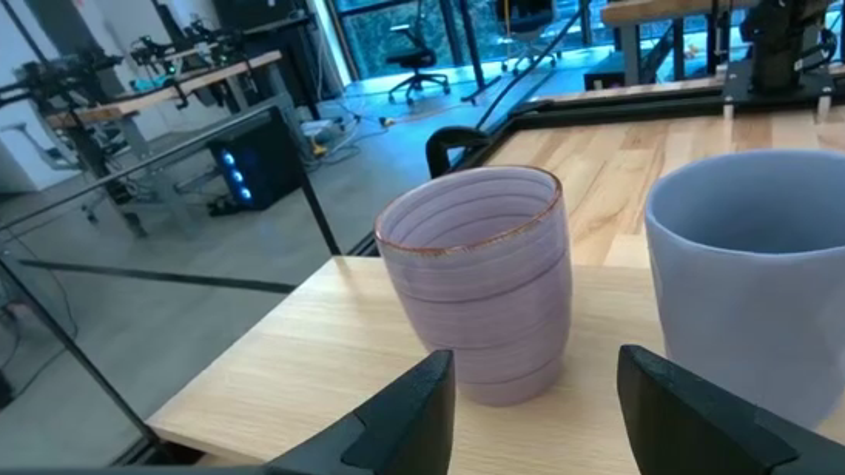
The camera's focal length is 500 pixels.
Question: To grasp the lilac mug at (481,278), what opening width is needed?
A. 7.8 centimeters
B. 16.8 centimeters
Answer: A

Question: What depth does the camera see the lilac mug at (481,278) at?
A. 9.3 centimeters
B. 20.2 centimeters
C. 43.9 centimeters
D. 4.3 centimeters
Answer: B

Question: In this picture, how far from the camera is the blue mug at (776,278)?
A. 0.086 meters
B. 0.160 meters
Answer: B

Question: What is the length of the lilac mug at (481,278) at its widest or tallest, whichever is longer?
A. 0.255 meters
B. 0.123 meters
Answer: B

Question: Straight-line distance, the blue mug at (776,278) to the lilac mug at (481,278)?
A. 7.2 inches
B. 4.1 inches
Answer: B

